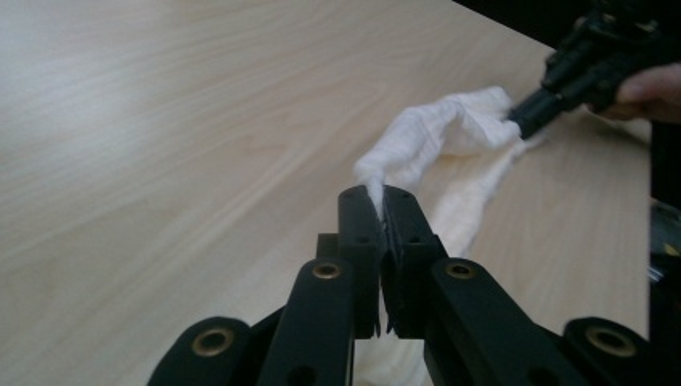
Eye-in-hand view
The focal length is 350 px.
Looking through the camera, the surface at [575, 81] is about 27.2 cm away.
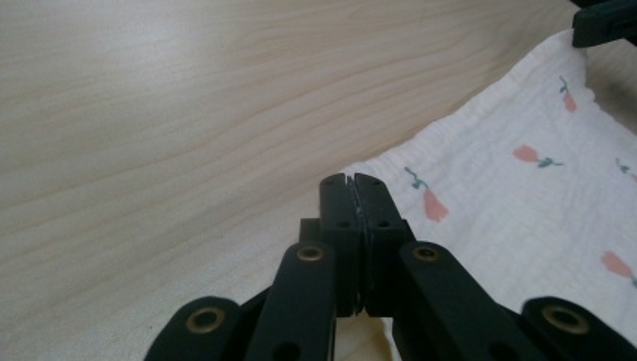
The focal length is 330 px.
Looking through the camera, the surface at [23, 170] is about 11.7 cm away.
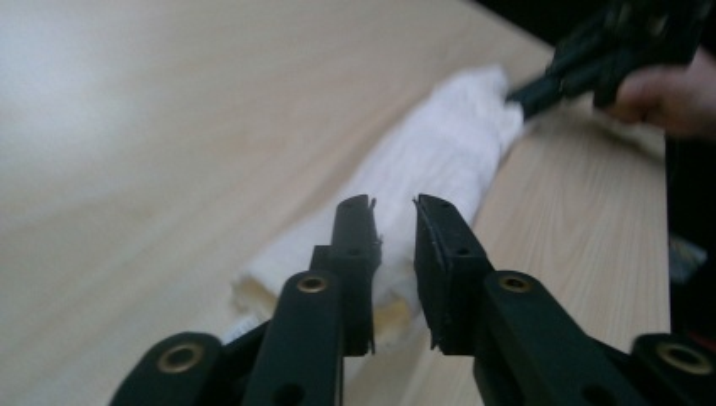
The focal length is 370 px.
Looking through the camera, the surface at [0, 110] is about 17.1 cm away.
